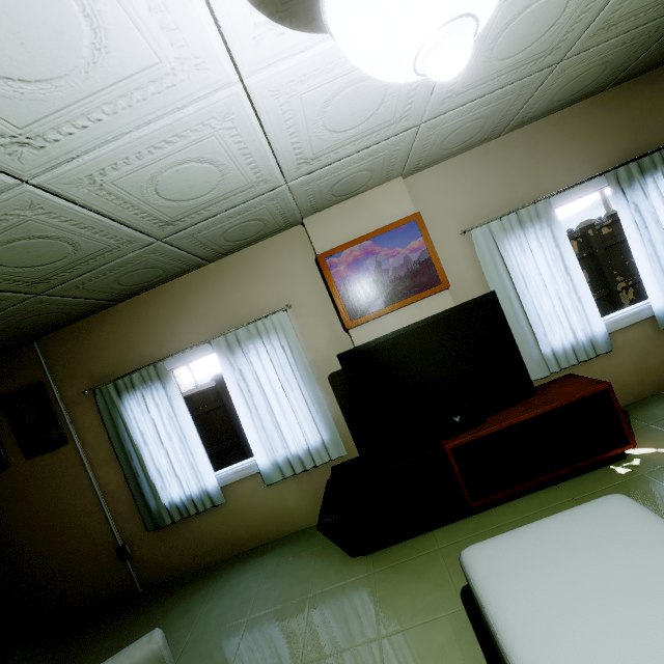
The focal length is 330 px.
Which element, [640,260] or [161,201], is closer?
[161,201]

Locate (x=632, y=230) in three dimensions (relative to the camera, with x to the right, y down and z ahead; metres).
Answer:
(2.76, -0.93, 3.05)

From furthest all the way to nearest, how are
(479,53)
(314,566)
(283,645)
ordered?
(314,566), (283,645), (479,53)

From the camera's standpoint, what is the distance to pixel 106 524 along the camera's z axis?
3.43 m

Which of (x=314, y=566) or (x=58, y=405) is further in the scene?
(x=58, y=405)

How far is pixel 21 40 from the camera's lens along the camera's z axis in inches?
36.0

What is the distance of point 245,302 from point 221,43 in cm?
231

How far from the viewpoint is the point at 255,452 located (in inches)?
129

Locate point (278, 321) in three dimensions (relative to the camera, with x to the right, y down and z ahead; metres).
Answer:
(-0.52, -0.11, 3.23)

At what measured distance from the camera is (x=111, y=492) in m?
3.42

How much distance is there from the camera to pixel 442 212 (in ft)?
10.4

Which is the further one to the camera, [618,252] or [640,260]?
[618,252]

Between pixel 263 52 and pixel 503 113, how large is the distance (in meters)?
2.27

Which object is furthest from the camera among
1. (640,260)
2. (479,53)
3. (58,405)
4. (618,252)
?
(618,252)

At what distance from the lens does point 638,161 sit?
304 cm

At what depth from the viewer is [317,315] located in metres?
3.26

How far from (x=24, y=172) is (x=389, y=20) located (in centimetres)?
150

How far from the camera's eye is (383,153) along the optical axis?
97.3 inches

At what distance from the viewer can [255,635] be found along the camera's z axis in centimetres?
228

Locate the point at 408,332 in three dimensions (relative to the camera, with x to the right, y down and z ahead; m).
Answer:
(0.60, 0.00, 2.61)

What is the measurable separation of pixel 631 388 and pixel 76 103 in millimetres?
4428

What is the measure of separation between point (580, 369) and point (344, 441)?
236 cm

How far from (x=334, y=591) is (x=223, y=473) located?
1.56 meters
